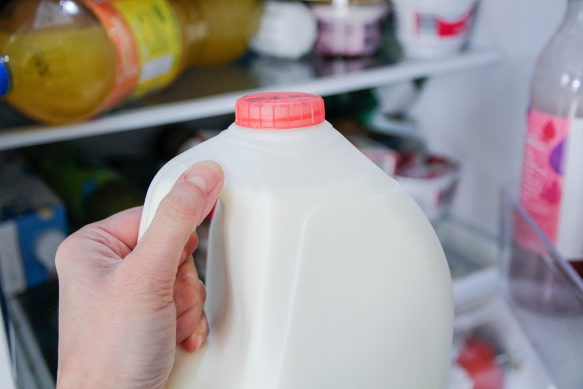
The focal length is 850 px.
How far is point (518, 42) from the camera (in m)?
0.674
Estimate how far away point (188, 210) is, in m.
0.368
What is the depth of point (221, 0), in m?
0.652
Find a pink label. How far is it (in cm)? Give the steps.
Pixel: (543, 174)
Edge pixels: (534, 245), (548, 114)
Span in the image = sqrt((548 - 534)**2 + (245 - 114)**2) = 132 px
Physical span ~ 8.5 cm
Depth = focal length * physical span / span in the image = 850 * 8.5 / 132 = 54.7 cm
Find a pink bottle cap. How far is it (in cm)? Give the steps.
Pixel: (279, 110)
Edge pixels: (234, 112), (323, 109)
Span in the image = sqrt((323 - 234)**2 + (112 - 109)**2) = 89 px
Physical span ~ 4.0 cm
Depth = focal length * physical span / span in the image = 850 * 4.0 / 89 = 38.2 cm
